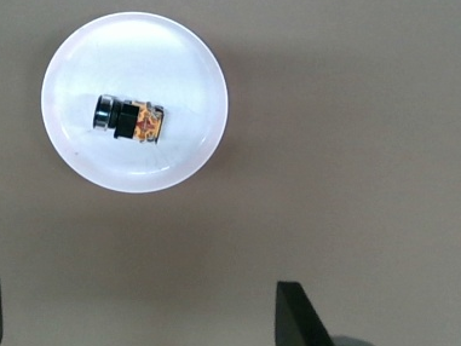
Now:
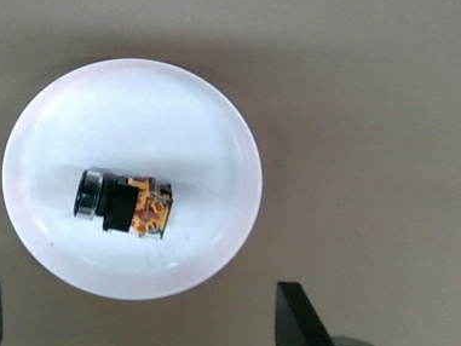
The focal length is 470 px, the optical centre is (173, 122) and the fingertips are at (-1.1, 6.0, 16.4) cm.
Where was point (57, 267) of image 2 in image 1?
[81, 170]
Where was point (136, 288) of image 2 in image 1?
[139, 185]
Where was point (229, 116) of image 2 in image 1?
[205, 56]
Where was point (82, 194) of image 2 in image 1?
[99, 112]
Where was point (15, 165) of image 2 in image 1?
[49, 93]
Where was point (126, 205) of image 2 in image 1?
[130, 118]
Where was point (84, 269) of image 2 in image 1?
[100, 172]
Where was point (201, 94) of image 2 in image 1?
[184, 39]
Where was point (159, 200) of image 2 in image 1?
[153, 114]
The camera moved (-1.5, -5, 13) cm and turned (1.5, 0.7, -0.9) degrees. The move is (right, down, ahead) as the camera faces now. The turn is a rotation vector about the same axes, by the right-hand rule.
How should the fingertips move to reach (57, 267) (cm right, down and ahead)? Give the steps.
Match in image 1: (81, 170)
Lens distortion: small
Without the rotation = (81, 170) rotated by (-1.5, -0.7, 0.9) degrees = (74, 181)
Disparity in y = 181 − 267 = -86 px
Pixels from centre = 181 − 122 = 59 px
Depth = (focal length × move down − pixels from centre × move ahead) / disparity = (470 × (-5) − 59 × 13) / (-86) = (-2350 − 767) / (-86) = -3117 / (-86) = 36.2 cm
Right of the camera = (x − centre x) × depth / focal length = (57 − 173) × 36.2 / 470 = -8.9 cm
Down from the camera = (y − centre y) × depth / focal length = (267 − 122) × 36.2 / 470 = 11.2 cm
Offset = (right, down, depth) − fingertips = (-8.9, 11.2, 36.2) − (-1.1, 6.0, 16.4) = (-7.8, 5.2, 19.8) cm
Between the fingers? no
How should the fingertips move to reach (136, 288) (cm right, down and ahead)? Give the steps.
Match in image 1: (139, 185)
Lens distortion: small
Without the rotation = (139, 185) rotated by (-1.5, -0.7, 0.9) degrees = (132, 197)
Disparity in y = 197 − 288 = -91 px
Pixels from centre = 197 − 122 = 75 px
Depth = (focal length × move down − pixels from centre × move ahead) / disparity = (470 × (-5) − 75 × 13) / (-91) = (-2350 − 975) / (-91) = -3325 / (-91) = 36.5 cm
Right of the camera = (x − centre x) × depth / focal length = (136 − 173) × 36.5 / 470 = -2.9 cm
Down from the camera = (y − centre y) × depth / focal length = (288 − 122) × 36.5 / 470 = 12.9 cm
Offset = (right, down, depth) − fingertips = (-2.9, 12.9, 36.5) − (-1.1, 6.0, 16.4) = (-1.8, 6.9, 20.1) cm
Between the fingers? no
